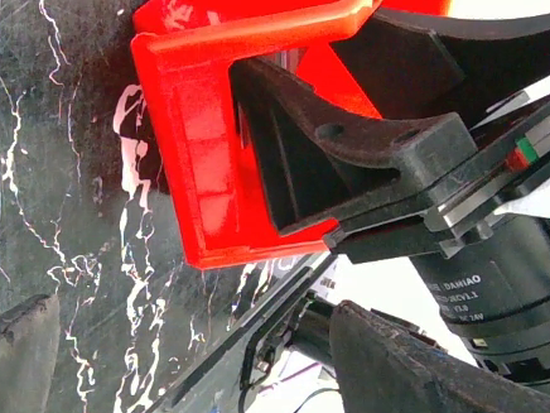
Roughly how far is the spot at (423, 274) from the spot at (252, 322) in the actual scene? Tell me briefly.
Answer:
Straight-line distance, the spot at (423, 274) to the spot at (252, 322): 29.2 centimeters.
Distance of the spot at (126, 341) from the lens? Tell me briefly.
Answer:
In camera coordinates, the spot at (126, 341) has a depth of 28.0 centimeters.
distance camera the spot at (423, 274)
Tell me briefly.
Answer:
Looking through the camera, the spot at (423, 274) is about 20.2 centimeters away.
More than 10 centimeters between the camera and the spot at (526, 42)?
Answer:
yes
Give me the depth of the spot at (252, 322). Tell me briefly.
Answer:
In camera coordinates, the spot at (252, 322) has a depth of 47.4 centimeters.
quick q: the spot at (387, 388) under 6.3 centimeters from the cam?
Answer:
no
